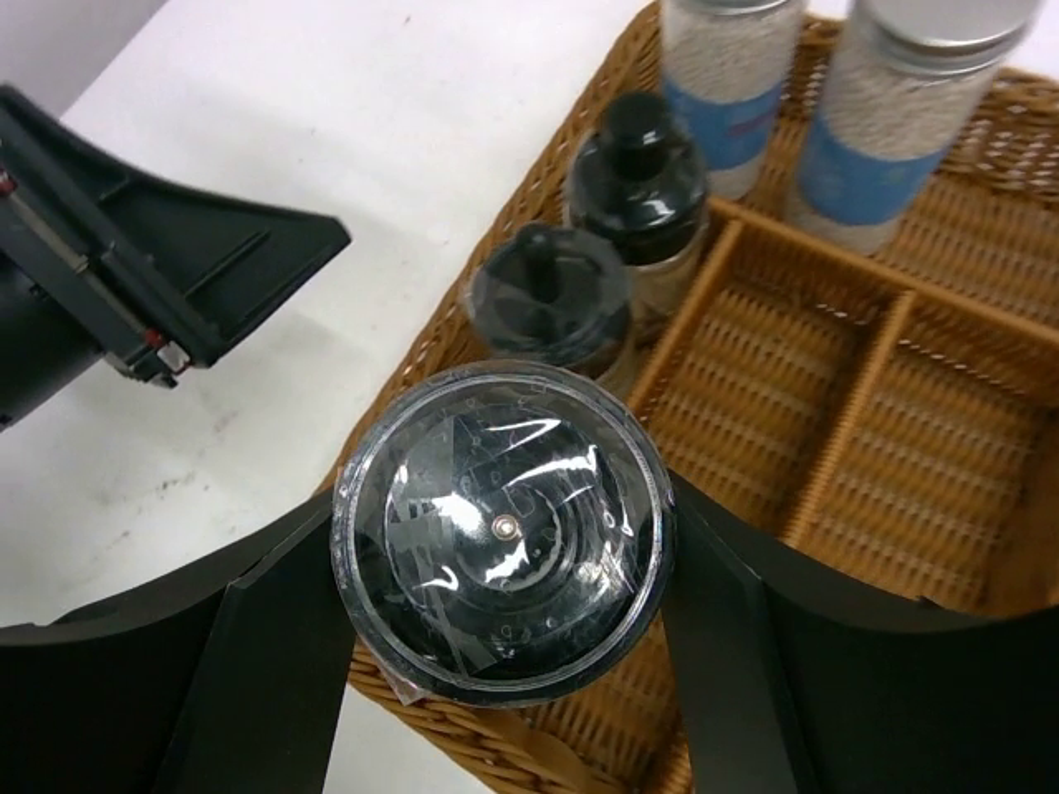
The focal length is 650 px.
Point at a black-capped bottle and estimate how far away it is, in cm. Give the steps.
Position in the image: (551, 310)
Opposite edges: (477, 273), (632, 323)
Apparent size = √((632 - 477)² + (323 - 273)²) = 163 px
True size ≈ 6.4 cm
Distance = focal length · true size / apparent size = 650 · 6.4 / 163 = 25.5 cm
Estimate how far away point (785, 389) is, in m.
0.335
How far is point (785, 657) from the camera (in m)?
0.070
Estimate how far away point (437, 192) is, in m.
0.416
